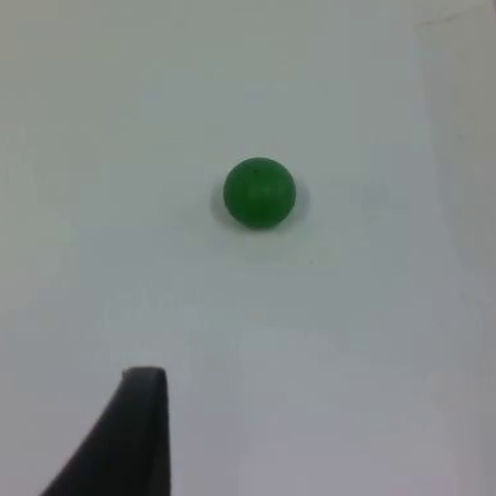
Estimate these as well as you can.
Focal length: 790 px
true width of the ball: 0.045 m
